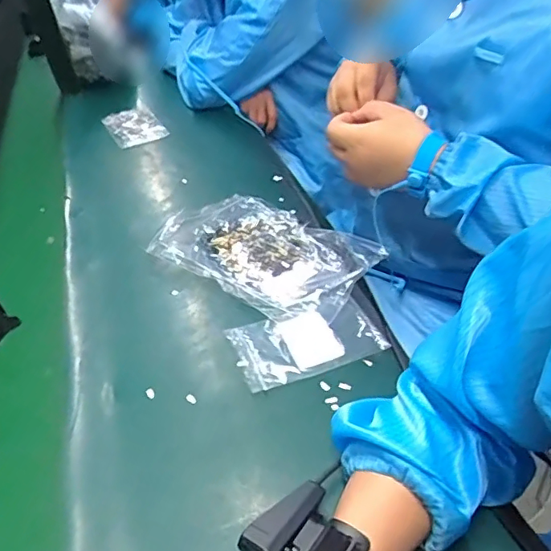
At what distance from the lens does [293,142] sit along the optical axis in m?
1.149

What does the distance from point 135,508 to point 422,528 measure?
0.217 m

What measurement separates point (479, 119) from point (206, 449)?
43.8 centimetres

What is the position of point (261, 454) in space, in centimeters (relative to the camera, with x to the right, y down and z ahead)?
(-1.2, 15.6, 46.6)

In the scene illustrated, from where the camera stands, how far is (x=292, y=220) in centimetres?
71.3

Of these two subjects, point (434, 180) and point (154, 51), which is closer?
point (434, 180)

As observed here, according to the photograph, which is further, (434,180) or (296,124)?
(296,124)

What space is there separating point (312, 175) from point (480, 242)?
66.5cm

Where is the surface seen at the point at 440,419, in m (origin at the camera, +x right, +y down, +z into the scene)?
(0.120, 0.105, 0.388)

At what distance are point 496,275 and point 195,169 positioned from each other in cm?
60.9

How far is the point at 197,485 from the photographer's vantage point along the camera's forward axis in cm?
43.9

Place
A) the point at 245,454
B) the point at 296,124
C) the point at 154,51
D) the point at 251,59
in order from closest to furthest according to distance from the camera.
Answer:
the point at 245,454 → the point at 251,59 → the point at 296,124 → the point at 154,51

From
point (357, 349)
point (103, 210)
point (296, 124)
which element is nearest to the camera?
point (357, 349)

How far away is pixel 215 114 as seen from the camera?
3.244ft

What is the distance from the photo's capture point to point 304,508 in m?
0.383

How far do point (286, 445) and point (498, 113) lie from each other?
391 mm

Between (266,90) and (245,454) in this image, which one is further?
(266,90)

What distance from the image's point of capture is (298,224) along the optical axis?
2.312ft

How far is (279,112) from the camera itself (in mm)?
1107

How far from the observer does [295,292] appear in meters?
0.602

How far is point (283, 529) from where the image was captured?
368 millimetres

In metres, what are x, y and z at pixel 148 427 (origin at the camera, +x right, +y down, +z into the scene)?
(-0.117, 0.140, 0.488)

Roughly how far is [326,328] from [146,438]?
0.211 m
